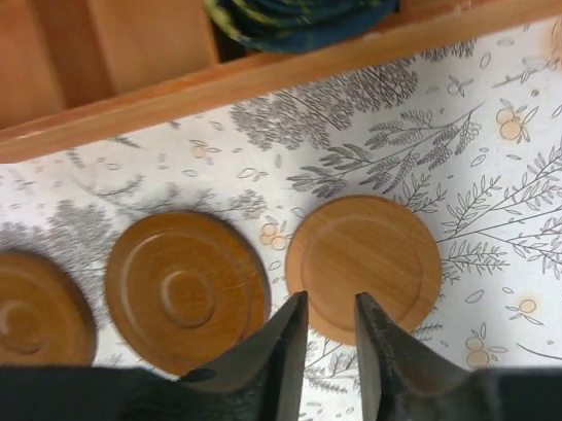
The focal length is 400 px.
hand lined up w/ the orange-brown compartmented box seen at (154, 102) to within 0.05 m? True or false?
false

If the gripper moves 0.2 m in the direction it points, is it still short of the orange-brown compartmented box seen at (154, 102), or not? True or false?
false

